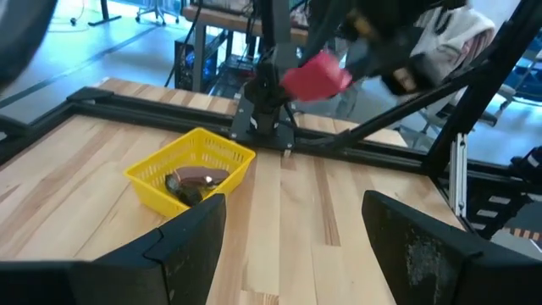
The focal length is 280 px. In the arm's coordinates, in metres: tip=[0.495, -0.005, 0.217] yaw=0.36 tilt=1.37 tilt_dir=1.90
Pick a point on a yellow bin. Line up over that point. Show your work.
Yellow bin: at (200, 149)
Where the gripper would land: below the picture
Gap right in the picture ≈ -0.104 m
Gap up in the picture ≈ 0.313 m
Picture right, in the arm's axes = (cos(yaw), sin(yaw)) = (cos(0.36), sin(0.36)) = (0.936, 0.352)
Picture up, in the arm's axes = (-sin(yaw), cos(yaw)) = (-0.352, 0.936)
Move = gap right × picture right + gap up × picture up = -0.104 × (0.936, 0.352) + 0.313 × (-0.352, 0.936) = (-0.208, 0.256) m
Goal = tip + move = (0.495, -0.005) + (-0.208, 0.256) = (0.287, 0.251) m
Length of the move = √((-0.208)² + 0.256²) = 0.330 m
Already lined up (within 0.02 m)? 0.330 ≥ 0.02, so no
